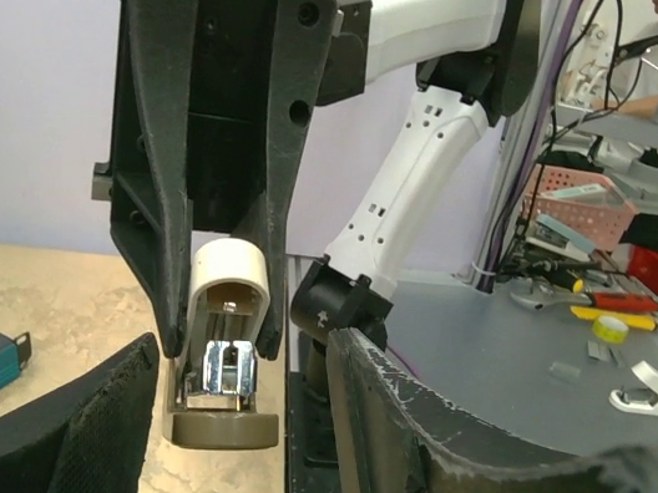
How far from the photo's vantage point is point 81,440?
83 millimetres

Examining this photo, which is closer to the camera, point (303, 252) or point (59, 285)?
point (59, 285)

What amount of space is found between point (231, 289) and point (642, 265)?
89.27 inches

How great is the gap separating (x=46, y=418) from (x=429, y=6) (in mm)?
381

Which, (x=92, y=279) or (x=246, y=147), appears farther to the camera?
(x=92, y=279)

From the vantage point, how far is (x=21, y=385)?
20.05 inches

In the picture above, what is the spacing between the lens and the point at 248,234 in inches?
7.09

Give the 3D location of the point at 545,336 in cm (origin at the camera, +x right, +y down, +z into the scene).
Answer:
(29.1, 12.3, 75.3)

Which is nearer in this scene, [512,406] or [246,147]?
[246,147]

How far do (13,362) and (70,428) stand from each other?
1.686ft

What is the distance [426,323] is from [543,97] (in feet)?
1.077

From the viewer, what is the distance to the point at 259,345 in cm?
15.8

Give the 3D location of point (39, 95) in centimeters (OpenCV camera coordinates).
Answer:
(-38.5, -20.1, 67.6)

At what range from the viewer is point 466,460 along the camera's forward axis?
66mm

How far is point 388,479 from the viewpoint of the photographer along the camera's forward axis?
95mm

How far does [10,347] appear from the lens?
49.5 centimetres

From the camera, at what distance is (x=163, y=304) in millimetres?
155

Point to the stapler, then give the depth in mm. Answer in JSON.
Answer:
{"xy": [227, 309], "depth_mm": 145}
